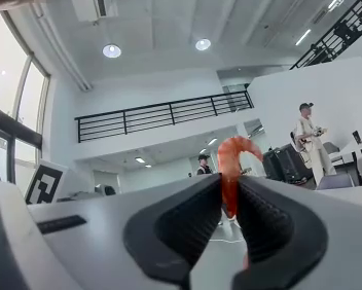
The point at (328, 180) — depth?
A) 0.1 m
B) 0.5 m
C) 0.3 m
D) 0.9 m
D) 0.9 m
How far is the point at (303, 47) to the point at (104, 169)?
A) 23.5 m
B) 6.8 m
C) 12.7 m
C) 12.7 m
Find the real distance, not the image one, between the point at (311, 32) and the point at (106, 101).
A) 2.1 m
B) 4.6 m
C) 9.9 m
C) 9.9 m
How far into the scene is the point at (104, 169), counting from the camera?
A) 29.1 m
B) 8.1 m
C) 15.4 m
B) 8.1 m
